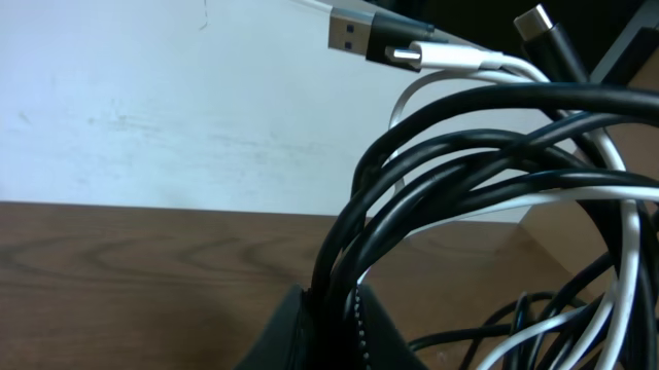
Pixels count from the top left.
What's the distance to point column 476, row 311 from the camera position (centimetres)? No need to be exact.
60 centimetres

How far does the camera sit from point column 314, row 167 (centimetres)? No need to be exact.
59 centimetres

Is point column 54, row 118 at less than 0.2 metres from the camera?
no

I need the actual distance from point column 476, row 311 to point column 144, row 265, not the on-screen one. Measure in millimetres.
547 millimetres

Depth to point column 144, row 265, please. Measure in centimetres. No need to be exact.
44 centimetres

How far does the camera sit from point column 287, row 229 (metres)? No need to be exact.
0.60 metres

